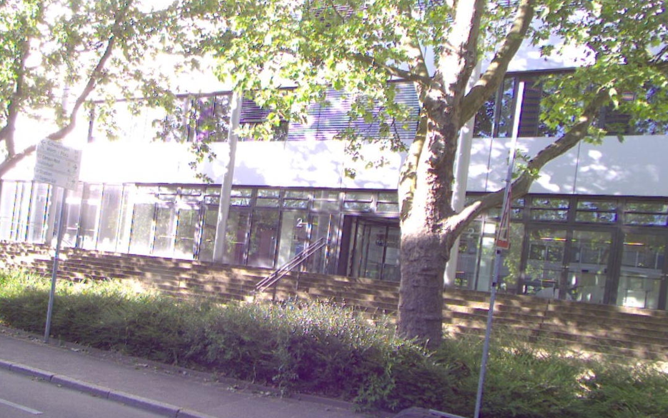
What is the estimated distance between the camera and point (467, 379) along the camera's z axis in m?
8.09

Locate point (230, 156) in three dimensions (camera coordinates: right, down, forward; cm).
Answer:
(-345, -167, 2048)

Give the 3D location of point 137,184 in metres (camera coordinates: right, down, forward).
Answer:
(-8.86, -1.14, 27.18)

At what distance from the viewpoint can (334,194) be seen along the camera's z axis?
2375 cm

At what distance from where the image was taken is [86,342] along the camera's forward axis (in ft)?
33.9

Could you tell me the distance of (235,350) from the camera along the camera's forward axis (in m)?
9.09

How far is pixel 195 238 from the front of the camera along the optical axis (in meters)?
25.4

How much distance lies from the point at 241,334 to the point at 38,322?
4.42 metres

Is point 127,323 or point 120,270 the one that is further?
point 120,270

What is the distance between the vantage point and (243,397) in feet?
27.3

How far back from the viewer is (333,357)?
852 centimetres

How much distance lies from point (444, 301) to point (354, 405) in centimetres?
198

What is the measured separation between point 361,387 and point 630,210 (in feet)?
53.9

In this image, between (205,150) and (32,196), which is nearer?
(205,150)

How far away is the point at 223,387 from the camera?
28.9 feet

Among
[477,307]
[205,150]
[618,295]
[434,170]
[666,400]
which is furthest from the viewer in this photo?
[618,295]

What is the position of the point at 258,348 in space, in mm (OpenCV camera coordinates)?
(-1139, 2033, 9226)

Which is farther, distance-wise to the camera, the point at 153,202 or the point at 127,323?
the point at 153,202

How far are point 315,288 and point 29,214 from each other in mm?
19390

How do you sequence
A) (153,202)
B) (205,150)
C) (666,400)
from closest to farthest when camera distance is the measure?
(666,400), (205,150), (153,202)

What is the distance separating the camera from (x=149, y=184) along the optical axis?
26.7 meters

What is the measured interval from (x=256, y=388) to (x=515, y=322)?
317 inches

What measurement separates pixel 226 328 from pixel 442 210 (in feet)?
11.6
